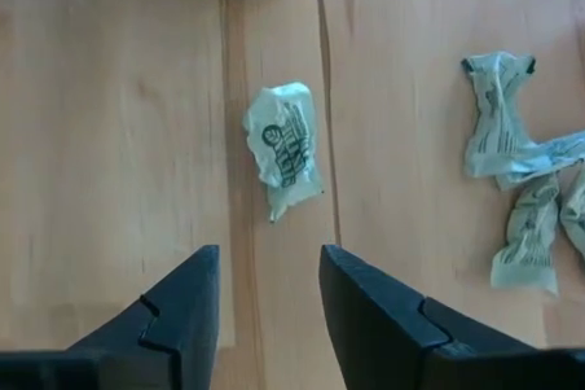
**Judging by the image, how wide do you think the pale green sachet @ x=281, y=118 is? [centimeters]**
2.5 centimeters

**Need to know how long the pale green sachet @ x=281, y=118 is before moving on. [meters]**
0.046 meters

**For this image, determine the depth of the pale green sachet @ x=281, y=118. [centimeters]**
16.6 centimeters

